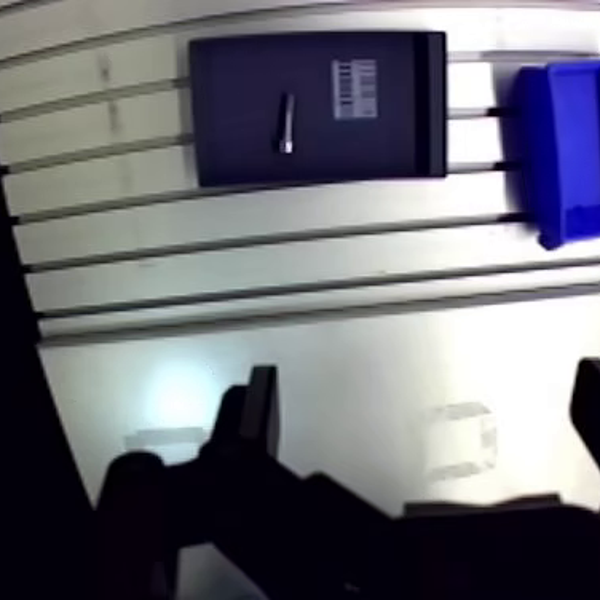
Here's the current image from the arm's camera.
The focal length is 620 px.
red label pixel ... Not in this picture
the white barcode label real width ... 3.6 cm
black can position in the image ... Can't see any black can
